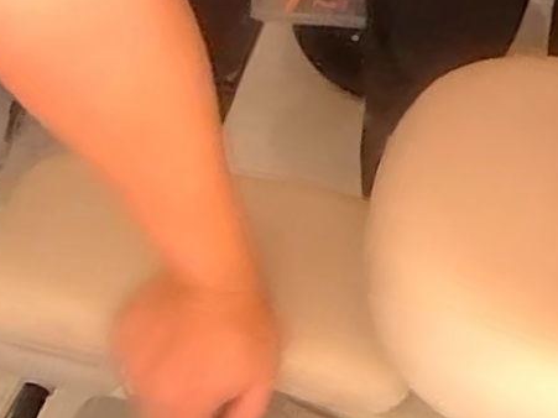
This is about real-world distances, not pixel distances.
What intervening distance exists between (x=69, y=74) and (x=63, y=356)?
268 millimetres

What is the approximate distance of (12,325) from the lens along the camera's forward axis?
1.681ft

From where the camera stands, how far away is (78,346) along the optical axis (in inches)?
20.76

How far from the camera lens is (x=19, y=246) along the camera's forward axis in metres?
0.55

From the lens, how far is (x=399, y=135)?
0.45m

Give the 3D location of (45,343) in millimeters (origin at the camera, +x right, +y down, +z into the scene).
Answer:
(-161, 93, 517)

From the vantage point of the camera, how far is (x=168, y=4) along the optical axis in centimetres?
33.0

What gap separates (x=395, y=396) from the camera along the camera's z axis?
0.49 m

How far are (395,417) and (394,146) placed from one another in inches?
6.93

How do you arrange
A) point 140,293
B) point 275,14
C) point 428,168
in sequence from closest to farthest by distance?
point 428,168 → point 140,293 → point 275,14

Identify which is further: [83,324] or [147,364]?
[83,324]

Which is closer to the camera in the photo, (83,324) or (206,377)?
(206,377)

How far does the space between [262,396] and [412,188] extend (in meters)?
0.16

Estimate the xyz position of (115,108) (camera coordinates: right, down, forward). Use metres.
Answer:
(-0.072, -0.045, 0.334)

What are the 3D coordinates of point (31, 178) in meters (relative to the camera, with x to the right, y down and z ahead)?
(-0.187, -0.023, 0.572)

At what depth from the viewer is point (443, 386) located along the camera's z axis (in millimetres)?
356

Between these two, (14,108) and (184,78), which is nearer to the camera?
(184,78)

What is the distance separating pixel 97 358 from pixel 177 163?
0.702ft

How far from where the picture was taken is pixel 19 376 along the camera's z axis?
1.11 m

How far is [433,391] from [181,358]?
155 mm

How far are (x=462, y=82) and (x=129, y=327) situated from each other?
0.25 m

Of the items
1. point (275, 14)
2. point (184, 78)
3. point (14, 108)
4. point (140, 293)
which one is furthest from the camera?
point (14, 108)

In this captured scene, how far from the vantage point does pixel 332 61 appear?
1264mm
